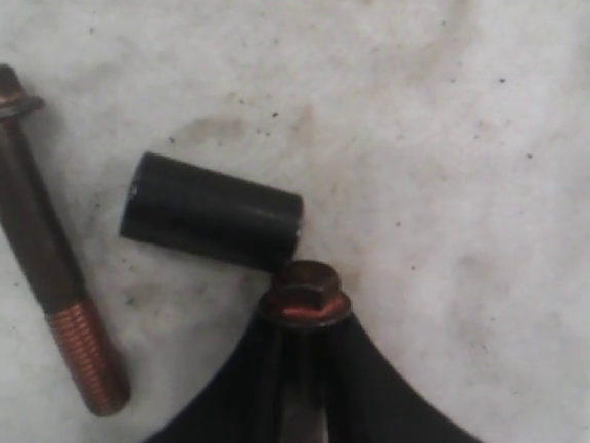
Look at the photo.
Measured from the camera, pixel 554,109 is 4.8 in away.
The distance from pixel 101,114 to pixel 114,357 is 2.1 in.
The estimated depth of pixel 101,114 from the camera is 4.0 in.
A straight line from pixel 207,402 to pixel 548,256 would be 3.9 in long.
The camera is separated from pixel 207,402 by 3.1 in.
The z-distance from the camera to pixel 548,256 is 5.2 in.
Along the camera's viewing axis, pixel 233,170 is 4.3 in out.
In this photo, of pixel 574,361 and pixel 114,357, the one closer to the camera is pixel 114,357.
